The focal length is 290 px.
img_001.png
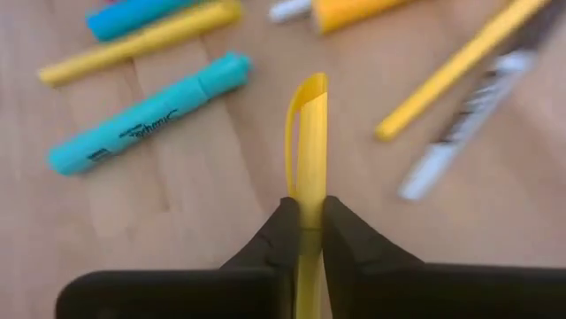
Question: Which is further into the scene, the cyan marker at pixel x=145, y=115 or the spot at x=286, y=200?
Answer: the cyan marker at pixel x=145, y=115

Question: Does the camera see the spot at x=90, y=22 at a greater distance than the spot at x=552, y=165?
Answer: yes

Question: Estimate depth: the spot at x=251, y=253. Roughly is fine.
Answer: 6 cm

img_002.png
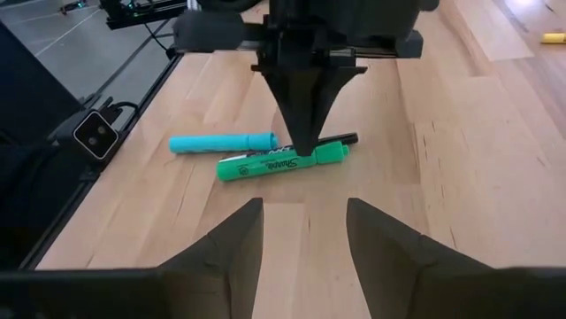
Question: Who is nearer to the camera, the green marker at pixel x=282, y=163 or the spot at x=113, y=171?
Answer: the green marker at pixel x=282, y=163

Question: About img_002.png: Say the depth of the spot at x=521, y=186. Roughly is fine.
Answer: 21 cm

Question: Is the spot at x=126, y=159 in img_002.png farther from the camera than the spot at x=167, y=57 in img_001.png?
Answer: yes

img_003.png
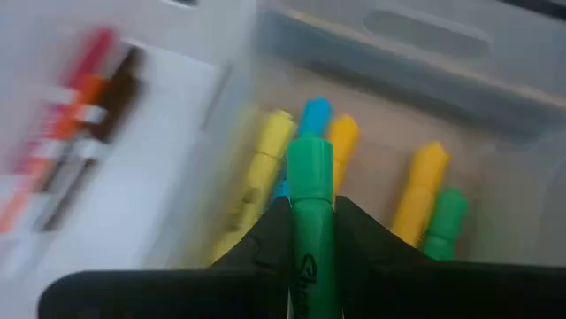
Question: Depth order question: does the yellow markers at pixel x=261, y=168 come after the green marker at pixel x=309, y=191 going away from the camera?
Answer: yes

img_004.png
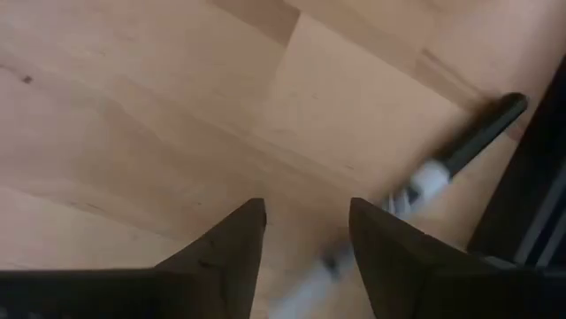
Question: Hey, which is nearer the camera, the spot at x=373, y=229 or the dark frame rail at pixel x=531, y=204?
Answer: the spot at x=373, y=229

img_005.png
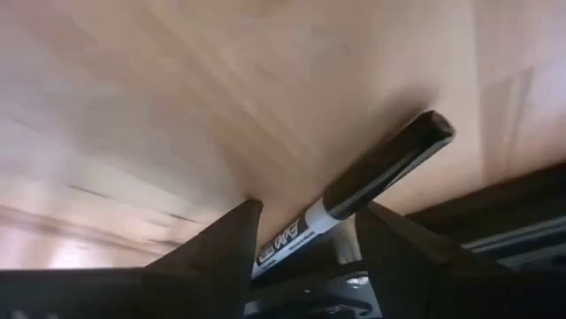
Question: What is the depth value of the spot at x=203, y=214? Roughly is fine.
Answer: 11 cm

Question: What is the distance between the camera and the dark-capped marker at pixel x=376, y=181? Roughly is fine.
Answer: 8 cm

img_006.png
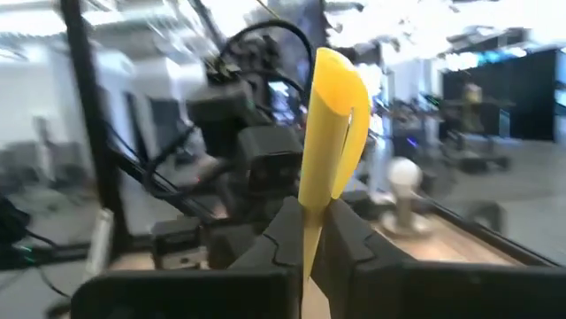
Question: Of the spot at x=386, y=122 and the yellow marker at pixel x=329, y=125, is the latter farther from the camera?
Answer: no

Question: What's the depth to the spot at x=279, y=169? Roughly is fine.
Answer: 23 cm

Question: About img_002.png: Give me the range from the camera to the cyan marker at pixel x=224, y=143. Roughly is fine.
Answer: 29 cm

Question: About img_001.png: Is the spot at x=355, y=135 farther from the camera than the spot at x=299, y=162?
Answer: yes

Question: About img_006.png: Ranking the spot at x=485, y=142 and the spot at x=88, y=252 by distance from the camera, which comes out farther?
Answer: the spot at x=485, y=142

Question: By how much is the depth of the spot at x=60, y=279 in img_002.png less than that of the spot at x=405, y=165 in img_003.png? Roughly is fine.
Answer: 14 cm

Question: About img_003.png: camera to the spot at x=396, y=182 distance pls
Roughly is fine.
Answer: 17 cm

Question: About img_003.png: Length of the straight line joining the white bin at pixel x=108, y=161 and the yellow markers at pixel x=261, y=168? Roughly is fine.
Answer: 10 cm

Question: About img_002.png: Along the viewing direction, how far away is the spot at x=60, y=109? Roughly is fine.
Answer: 199 cm

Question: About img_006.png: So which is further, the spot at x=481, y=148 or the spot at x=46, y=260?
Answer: the spot at x=481, y=148

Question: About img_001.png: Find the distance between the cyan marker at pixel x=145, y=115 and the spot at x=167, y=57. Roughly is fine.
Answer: 5 cm

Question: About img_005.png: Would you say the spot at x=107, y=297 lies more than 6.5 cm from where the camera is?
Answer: no

